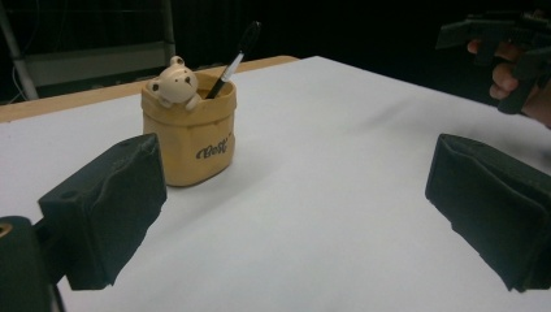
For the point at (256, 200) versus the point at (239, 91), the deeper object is the point at (239, 91).
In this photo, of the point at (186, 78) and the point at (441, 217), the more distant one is the point at (441, 217).
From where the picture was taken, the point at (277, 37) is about 147.6cm away.
